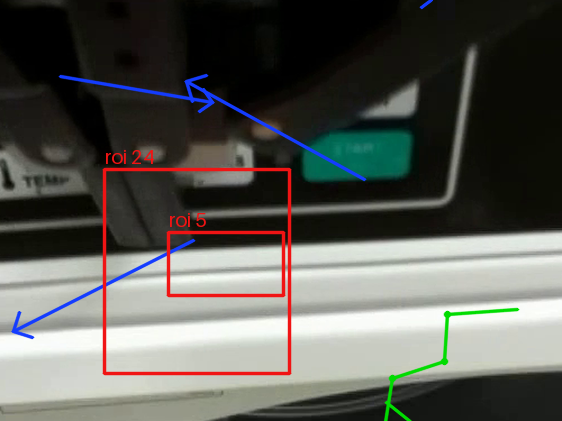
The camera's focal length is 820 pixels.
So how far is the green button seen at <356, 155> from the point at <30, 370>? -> 10.1 cm
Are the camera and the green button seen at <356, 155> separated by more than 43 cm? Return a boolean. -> False
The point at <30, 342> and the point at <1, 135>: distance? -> 9.5 cm
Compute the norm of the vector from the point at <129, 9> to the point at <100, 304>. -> 12.7 cm
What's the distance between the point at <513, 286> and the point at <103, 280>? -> 10.4 cm
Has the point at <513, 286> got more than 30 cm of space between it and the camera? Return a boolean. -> False
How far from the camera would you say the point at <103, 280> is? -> 20.2 cm
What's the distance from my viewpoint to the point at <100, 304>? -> 20.6 cm
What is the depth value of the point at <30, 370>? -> 21.2 cm
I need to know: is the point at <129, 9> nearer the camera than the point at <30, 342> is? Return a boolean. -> True
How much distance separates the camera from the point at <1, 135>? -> 12.8 cm
